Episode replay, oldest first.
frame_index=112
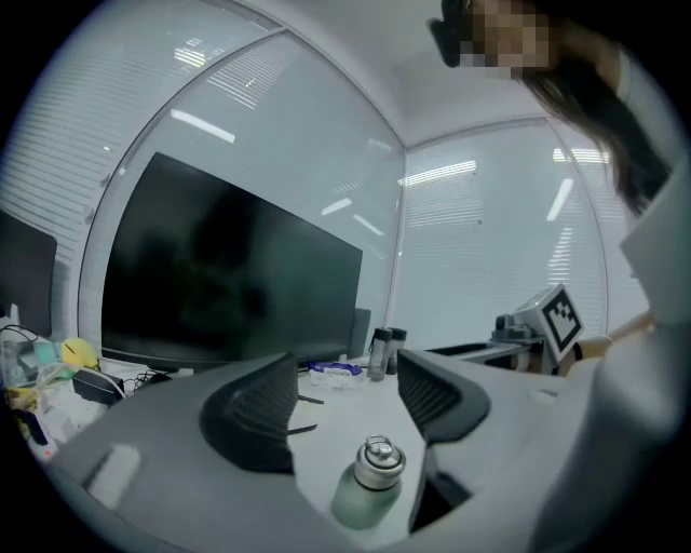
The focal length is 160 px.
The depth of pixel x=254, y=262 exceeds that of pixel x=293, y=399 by 22.4 centimetres.
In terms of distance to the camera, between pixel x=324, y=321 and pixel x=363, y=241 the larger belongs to pixel x=363, y=241.
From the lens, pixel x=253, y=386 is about 4.9 centimetres away.
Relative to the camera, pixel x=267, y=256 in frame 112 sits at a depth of 32.1 centimetres.
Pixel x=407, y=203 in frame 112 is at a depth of 104.7 centimetres.
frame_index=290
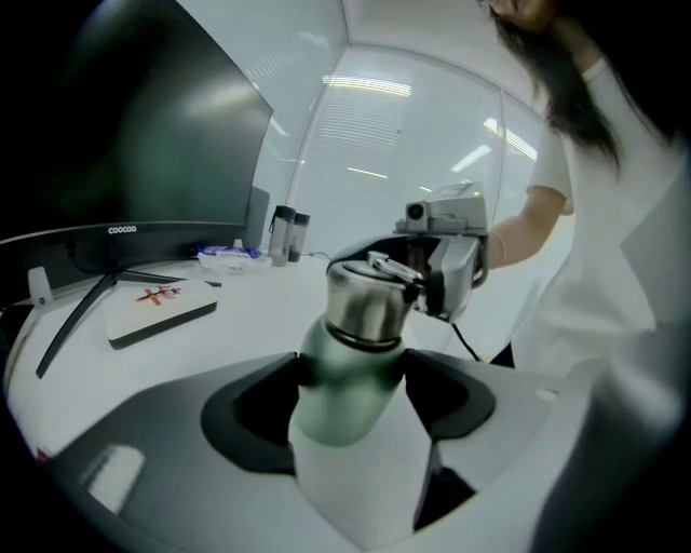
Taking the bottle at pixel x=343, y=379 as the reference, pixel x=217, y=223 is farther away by 20.9 centimetres.
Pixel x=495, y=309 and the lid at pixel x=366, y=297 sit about 117.9 centimetres from each other.
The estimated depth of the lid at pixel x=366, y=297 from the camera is 8.4 centimetres.
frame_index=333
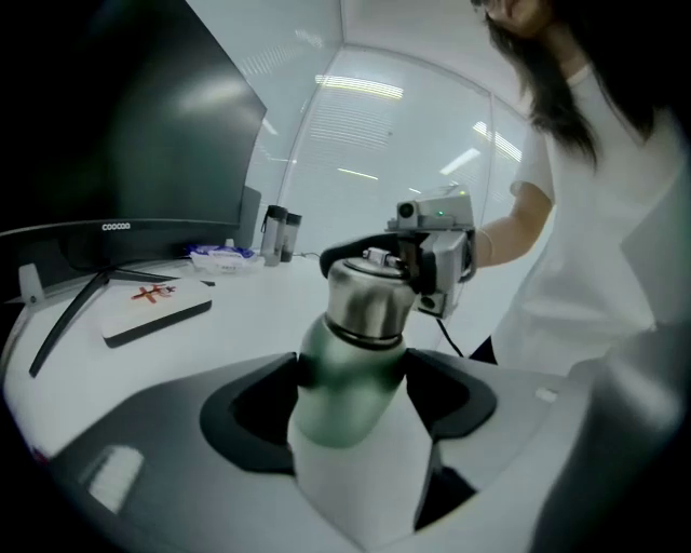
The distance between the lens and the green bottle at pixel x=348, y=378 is 8.5 centimetres.
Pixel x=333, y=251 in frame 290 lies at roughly 86.7 centimetres from the camera.
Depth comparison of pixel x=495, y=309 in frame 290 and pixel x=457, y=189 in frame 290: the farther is pixel x=495, y=309 in frame 290.
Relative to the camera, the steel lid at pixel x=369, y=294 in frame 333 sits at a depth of 8.4 centimetres.
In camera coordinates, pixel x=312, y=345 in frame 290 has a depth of 9.5 centimetres.
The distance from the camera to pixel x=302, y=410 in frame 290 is 10.0 centimetres.
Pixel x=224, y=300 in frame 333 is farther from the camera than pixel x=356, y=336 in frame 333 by 15.4 centimetres.
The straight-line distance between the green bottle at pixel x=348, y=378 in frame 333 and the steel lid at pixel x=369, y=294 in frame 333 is 5.1 centimetres.
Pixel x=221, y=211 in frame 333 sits 31.2 centimetres from the camera.
